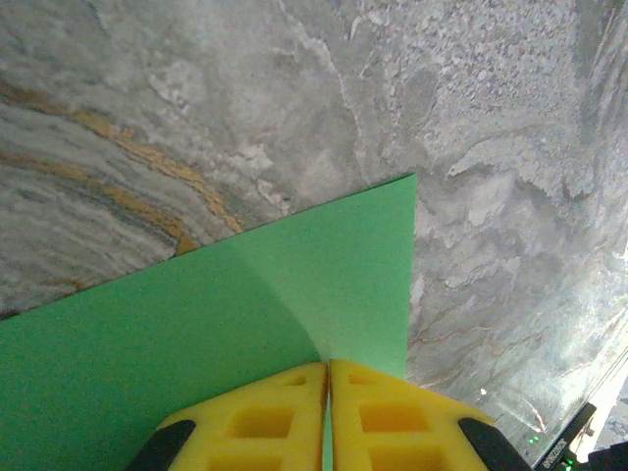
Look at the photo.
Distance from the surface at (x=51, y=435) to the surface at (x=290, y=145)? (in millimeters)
About 57 mm, straight-line.
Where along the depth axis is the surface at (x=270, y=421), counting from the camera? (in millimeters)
Close to 71 mm.
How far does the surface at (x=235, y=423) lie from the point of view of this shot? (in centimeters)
It's about 6.7 cm away.
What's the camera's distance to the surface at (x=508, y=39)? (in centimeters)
Estimated at 9.4 cm.
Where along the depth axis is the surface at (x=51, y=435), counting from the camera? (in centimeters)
Close to 5.6 cm.
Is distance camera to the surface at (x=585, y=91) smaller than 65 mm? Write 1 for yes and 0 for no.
0
